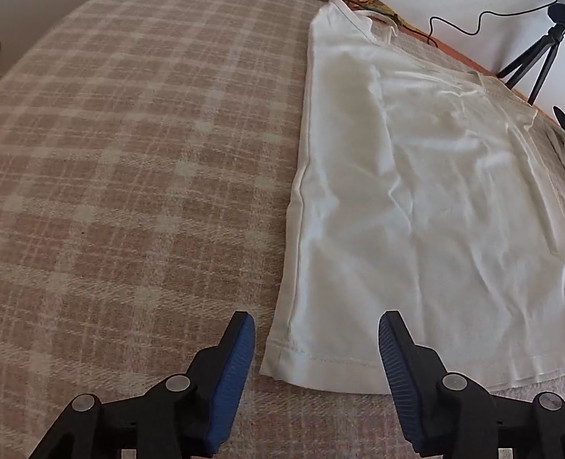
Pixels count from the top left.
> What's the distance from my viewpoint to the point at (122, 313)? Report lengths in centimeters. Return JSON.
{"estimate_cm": 13.7}
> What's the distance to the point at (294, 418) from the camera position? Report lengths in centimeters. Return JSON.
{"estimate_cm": 13.1}
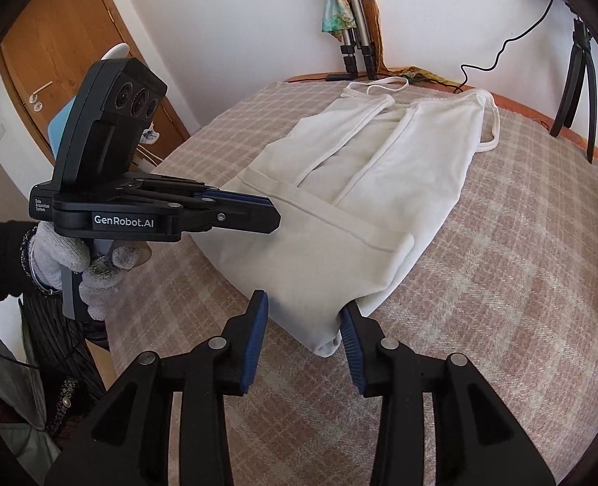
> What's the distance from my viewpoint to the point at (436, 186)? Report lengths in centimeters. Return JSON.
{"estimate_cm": 16.2}
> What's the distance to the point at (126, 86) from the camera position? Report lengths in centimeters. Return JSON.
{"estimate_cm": 9.0}
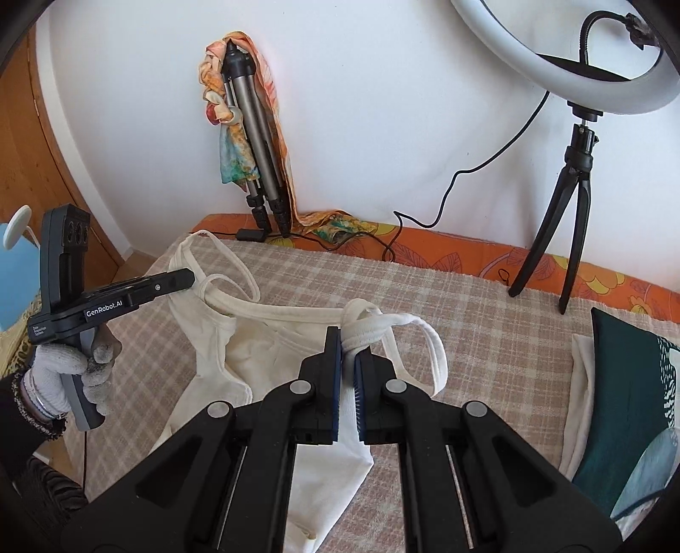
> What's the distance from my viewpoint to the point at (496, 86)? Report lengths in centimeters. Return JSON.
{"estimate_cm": 19.2}
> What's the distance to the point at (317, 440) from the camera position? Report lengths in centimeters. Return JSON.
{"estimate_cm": 6.6}
